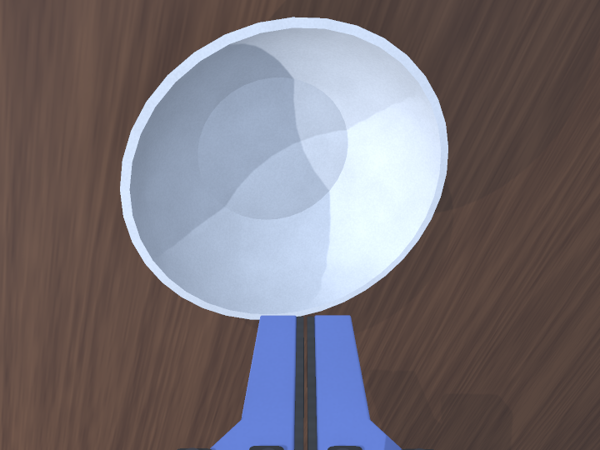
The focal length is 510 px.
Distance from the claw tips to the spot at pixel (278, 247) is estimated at 9.2 cm.
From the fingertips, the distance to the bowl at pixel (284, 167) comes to 9.5 cm.
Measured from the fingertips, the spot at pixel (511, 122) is 16.0 cm away.
